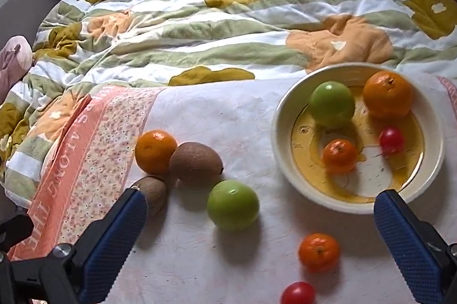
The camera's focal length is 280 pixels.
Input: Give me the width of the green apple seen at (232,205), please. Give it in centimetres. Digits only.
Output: 5.1
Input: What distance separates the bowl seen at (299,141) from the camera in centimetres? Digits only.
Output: 31.7
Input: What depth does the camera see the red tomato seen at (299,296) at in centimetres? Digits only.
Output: 19.9
